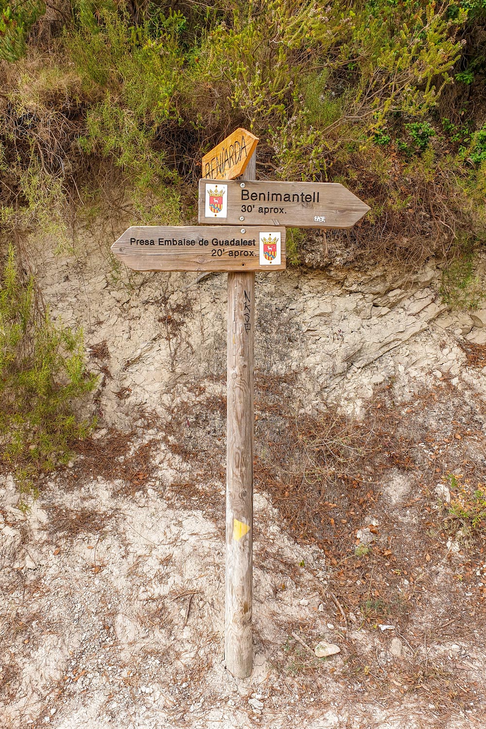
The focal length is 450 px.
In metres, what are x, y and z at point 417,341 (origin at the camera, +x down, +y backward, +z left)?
(-0.27, -5.40, -2.08)

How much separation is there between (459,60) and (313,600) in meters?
6.20

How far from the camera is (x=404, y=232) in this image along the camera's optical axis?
17.2 feet

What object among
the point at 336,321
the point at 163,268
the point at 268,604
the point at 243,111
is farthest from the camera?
the point at 336,321

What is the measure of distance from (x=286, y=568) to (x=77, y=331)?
10.1 ft

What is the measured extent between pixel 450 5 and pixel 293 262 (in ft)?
10.1

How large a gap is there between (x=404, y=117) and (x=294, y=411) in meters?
3.56

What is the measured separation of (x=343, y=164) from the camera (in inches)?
198

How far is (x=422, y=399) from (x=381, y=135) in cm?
296

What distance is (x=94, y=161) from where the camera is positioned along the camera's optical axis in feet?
16.0

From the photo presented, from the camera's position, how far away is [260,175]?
4.87 metres

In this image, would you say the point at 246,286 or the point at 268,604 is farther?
the point at 268,604

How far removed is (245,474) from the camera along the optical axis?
3068 millimetres

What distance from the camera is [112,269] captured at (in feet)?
16.8

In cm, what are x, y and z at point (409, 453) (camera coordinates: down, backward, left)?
(96, -488, -179)

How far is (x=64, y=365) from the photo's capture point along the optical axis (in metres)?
4.43

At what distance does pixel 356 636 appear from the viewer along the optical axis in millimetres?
3586

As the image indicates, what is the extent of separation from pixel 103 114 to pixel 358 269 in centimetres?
317

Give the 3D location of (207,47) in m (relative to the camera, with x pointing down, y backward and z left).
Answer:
(-3.13, -4.48, 0.35)

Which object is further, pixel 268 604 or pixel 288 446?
pixel 288 446

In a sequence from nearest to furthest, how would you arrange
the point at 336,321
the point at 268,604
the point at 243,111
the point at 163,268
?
the point at 163,268, the point at 268,604, the point at 243,111, the point at 336,321

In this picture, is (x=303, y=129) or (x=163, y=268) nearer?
(x=163, y=268)

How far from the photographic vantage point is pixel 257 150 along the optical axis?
479 centimetres
